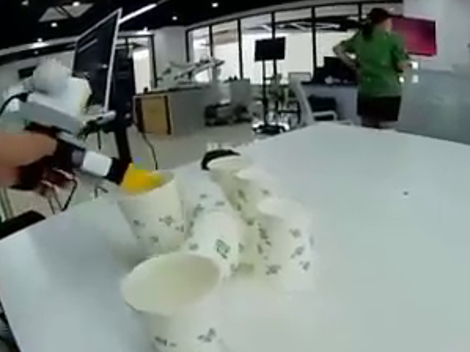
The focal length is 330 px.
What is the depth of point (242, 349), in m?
0.26
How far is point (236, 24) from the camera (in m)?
4.93
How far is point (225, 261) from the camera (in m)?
0.33
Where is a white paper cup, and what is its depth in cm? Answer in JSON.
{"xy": [285, 245], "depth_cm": 32.4}
